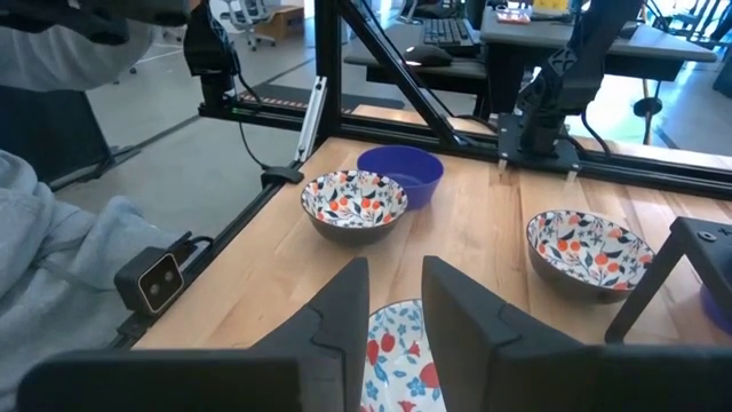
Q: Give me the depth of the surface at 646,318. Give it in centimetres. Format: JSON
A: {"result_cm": 36.0}
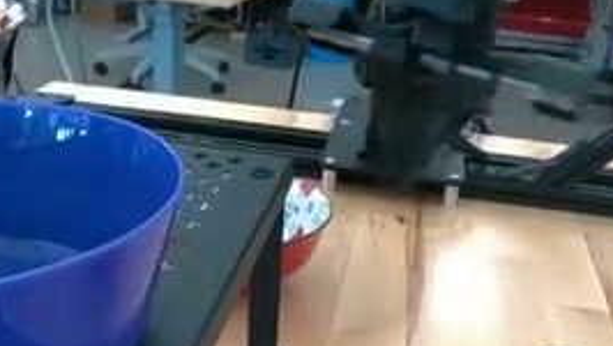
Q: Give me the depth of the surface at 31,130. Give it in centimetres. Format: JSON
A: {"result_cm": 22.7}
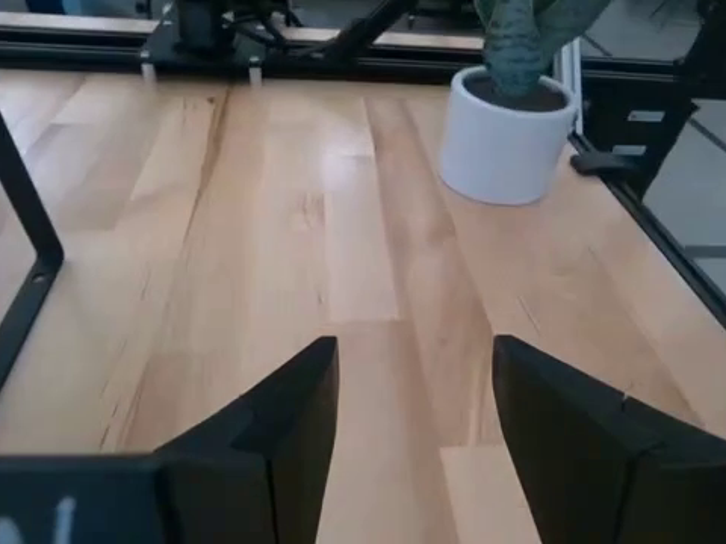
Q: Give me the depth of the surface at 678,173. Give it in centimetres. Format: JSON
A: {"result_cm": 228.2}
